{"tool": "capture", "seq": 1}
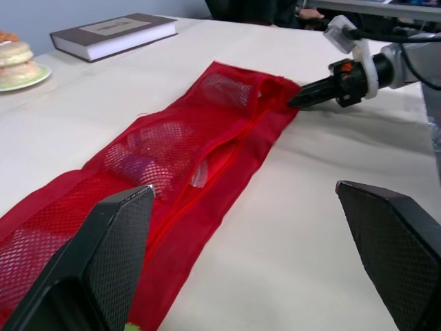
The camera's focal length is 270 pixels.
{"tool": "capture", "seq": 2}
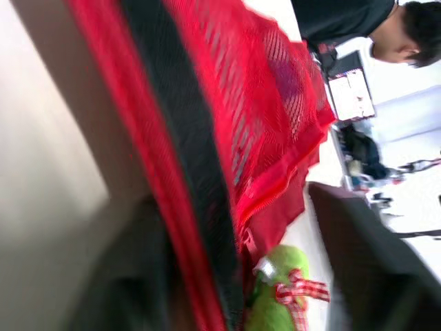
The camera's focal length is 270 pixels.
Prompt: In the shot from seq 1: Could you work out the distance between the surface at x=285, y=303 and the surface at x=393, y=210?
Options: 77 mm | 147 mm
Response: 147 mm

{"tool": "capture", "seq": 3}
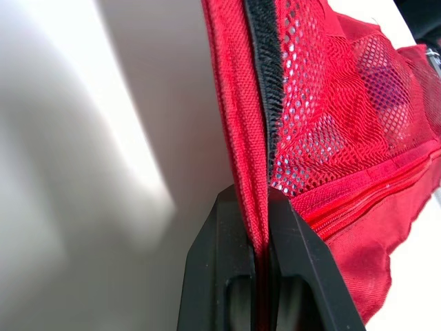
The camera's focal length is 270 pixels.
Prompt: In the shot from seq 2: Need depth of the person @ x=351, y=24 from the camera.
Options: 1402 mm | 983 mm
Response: 983 mm

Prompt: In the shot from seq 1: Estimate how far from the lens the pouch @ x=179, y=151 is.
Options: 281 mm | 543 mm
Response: 281 mm

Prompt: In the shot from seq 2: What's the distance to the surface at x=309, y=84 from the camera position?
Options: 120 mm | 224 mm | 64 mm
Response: 224 mm

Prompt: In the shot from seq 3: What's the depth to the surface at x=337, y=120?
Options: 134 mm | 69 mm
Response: 134 mm

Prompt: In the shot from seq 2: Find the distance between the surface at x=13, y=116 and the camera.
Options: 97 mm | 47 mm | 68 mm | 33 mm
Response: 68 mm

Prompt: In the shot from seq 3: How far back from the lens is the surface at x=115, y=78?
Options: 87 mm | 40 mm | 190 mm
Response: 87 mm

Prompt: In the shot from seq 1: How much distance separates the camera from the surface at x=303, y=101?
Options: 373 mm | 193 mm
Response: 373 mm

